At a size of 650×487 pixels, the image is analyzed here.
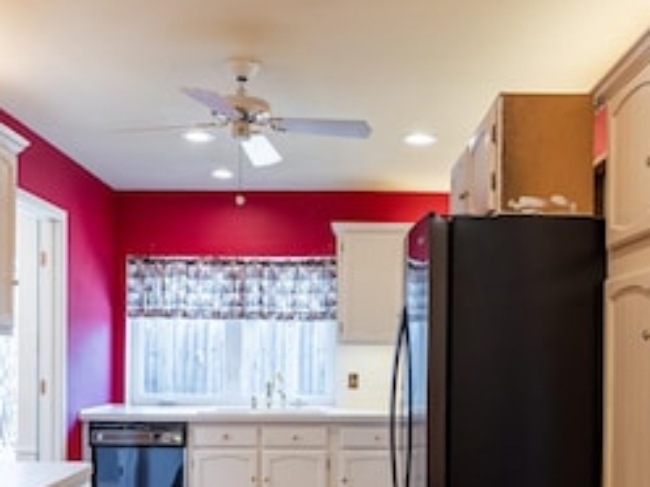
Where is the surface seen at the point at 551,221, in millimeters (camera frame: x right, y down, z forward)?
(713, -58, 2327)

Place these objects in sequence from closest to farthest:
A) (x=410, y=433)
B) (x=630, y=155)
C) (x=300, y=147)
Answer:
(x=630, y=155) → (x=410, y=433) → (x=300, y=147)

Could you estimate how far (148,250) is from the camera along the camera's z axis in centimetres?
546

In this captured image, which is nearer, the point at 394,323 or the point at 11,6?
the point at 11,6

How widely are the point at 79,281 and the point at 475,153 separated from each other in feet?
9.66

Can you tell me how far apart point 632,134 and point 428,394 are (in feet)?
3.22

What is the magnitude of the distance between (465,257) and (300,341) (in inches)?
125

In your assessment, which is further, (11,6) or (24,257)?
(24,257)

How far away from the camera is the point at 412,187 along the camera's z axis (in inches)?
208

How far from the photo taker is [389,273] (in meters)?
5.08

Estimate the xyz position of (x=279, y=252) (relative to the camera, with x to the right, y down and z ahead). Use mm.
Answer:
(-319, 96, 5399)

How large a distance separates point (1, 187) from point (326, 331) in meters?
2.74

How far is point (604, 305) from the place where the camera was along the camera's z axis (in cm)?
225

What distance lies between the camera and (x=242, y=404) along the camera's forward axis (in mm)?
5291

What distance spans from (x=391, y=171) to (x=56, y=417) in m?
2.59

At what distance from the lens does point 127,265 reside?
5420 mm

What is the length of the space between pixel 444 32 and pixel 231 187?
2.77 meters

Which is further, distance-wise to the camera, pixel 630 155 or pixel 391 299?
pixel 391 299

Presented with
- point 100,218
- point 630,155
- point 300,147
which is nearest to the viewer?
point 630,155

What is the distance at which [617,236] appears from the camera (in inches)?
85.6

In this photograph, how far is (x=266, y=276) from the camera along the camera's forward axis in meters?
5.33

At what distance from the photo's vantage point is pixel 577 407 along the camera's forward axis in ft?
7.32

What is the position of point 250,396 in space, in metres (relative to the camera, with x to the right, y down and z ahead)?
(-0.54, 1.13, 5.30)
